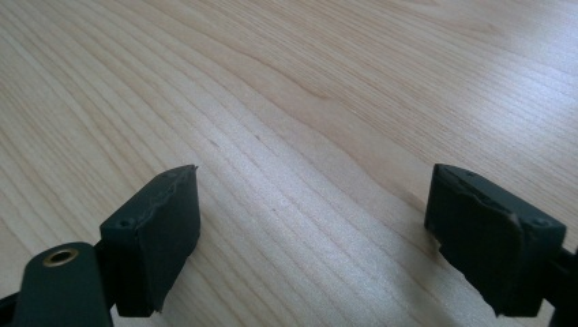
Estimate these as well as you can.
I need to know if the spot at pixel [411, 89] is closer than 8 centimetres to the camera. No.
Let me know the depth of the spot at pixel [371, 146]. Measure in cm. The depth is 11.9 centimetres.
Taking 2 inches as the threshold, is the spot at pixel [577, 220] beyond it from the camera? Yes.
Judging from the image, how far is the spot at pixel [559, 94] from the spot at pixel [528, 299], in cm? Close to 11.7 centimetres.
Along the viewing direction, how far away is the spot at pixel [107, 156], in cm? I'd say 11.8 centimetres.
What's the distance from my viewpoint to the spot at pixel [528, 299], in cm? 6.1 centimetres.
